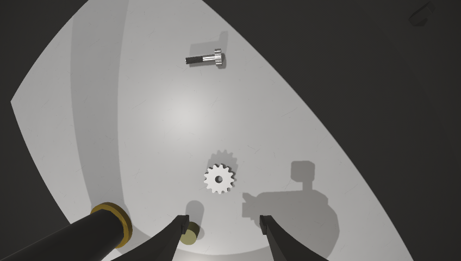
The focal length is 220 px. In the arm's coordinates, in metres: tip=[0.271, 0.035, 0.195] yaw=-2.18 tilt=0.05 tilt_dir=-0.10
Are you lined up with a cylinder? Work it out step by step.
Cylinder: pixel (190, 234)
Going straight down, the gripper lands at: (229, 177)
Gap right in the picture ≈ -0.061 m
Gap up in the picture ≈ -0.090 m
Picture right, in the arm's axes = (cos(yaw), sin(yaw)) = (cos(-2.18), sin(-2.18)) = (-0.572, -0.820)
Picture up, in the arm's axes = (-sin(yaw), cos(yaw)) = (0.820, -0.572)
Move = gap right × picture right + gap up × picture up = -0.061 × (-0.572, -0.820) + (-0.090) × (0.820, -0.572) = (-0.039, 0.101) m
Target = tip + move = (0.271, 0.035) + (-0.039, 0.101) = (0.232, 0.136) m
Distance to move = √((-0.039)² + 0.101²) = 0.108 m
Lined up (within 0.02 m)? 0.108 ≥ 0.02, so no
